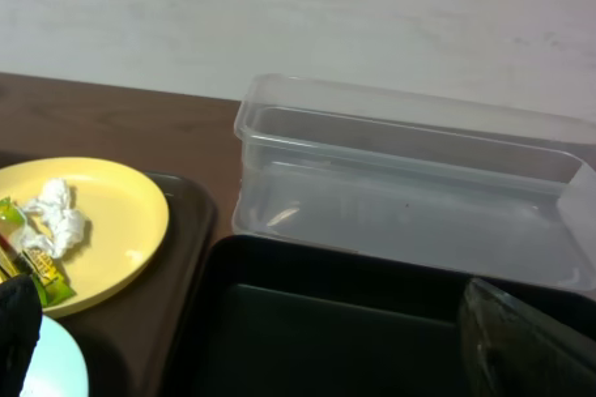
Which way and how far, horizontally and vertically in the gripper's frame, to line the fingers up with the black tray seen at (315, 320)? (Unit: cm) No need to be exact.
Right 5 centimetres, then down 15 centimetres

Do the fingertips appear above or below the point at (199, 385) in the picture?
Above

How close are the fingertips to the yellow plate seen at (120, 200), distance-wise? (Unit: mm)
308 millimetres

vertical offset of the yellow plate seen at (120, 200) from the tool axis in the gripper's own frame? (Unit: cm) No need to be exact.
Down 12 centimetres

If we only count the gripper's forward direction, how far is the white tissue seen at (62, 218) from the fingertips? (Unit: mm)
210 millimetres

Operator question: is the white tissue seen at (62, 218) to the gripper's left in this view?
Yep

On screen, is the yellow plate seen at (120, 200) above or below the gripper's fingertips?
Above

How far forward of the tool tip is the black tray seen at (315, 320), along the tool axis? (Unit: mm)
152 millimetres

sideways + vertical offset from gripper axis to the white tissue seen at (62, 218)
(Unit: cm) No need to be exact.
Left 14 centimetres, then down 11 centimetres

